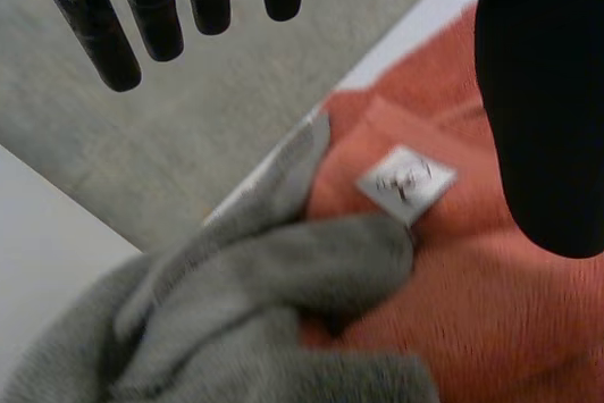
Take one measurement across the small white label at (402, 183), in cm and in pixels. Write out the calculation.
Actual span ≈ 3.4 cm
Endpoints: (383, 208), (425, 156)
Span in pixels = √((425 − 383)² + (208 − 156)²) = 67 px
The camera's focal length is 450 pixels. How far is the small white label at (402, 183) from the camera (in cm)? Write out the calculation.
Depth = focal length × actual span ÷ span in pixels = 450 × 3.4 ÷ 67 = 22.8 cm
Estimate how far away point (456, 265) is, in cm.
17.2
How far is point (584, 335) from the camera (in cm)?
13.5
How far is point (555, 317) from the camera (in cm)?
13.8
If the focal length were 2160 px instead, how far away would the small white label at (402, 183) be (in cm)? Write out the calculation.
Depth = focal length × actual span ÷ span in pixels = 2160 × 3.4 ÷ 67 = 109.6 cm
